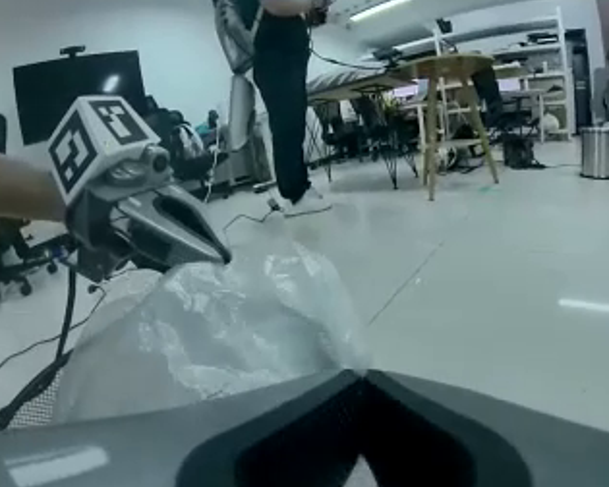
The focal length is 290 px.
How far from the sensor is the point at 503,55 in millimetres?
3149

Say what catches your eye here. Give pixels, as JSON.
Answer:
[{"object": "trash bag", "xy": [215, 321]}]

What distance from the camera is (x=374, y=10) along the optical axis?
391.6 centimetres

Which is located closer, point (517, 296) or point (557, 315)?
point (557, 315)

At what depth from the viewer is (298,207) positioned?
6.084 ft

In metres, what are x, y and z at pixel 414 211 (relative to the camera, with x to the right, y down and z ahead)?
(0.507, -0.150, 1.276)

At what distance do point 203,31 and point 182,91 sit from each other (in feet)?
3.02

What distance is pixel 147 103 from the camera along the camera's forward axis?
2.57 m

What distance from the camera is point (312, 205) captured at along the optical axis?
1831 millimetres

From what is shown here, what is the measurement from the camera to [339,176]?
2843mm

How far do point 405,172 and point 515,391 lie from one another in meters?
2.33

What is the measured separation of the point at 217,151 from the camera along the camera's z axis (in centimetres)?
306.8

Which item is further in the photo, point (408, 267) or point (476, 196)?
point (476, 196)

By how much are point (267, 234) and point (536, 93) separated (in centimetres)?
387.3

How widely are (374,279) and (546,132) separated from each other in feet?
14.04

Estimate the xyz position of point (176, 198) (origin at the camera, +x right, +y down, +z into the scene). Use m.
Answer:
(-0.129, -0.045, 0.290)

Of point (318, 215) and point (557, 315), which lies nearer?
point (557, 315)

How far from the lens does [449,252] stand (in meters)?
0.81
